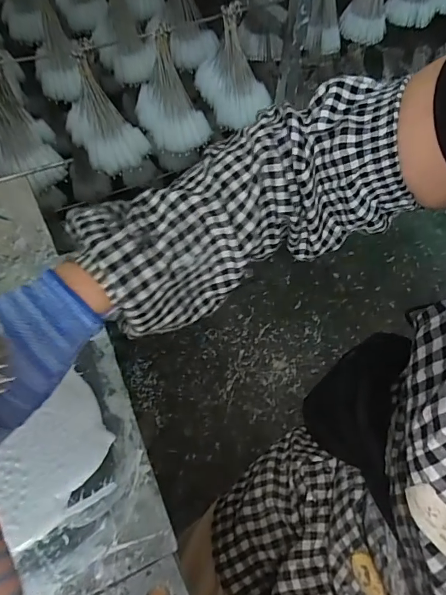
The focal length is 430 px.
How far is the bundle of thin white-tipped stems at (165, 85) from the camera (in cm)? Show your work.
Endpoints: (156, 25), (206, 143)
Actual size ≈ 24.7 cm
Apparent size = sqrt((206 - 156)^2 + (143 - 25)^2) = 128 px
Depth = focal length * actual size / apparent size = 430 * 24.7 / 128 = 83.0 cm
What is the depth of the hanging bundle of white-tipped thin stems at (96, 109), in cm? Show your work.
Endpoints: (74, 44), (145, 158)
Actual size ≈ 24.9 cm
Apparent size = sqrt((145 - 74)^2 + (158 - 44)^2) = 134 px
Depth = focal length * actual size / apparent size = 430 * 24.9 / 134 = 79.9 cm
